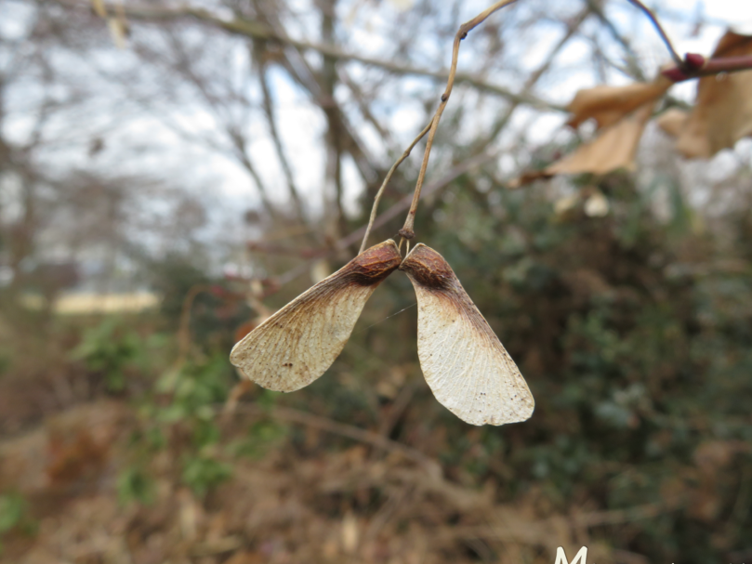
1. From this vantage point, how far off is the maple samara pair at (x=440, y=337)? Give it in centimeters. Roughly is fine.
8
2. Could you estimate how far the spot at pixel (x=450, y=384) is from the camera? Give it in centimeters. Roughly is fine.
8
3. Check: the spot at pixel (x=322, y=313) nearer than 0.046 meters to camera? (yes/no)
no
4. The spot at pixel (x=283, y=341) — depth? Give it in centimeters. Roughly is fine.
8
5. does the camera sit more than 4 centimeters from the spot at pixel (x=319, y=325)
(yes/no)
yes
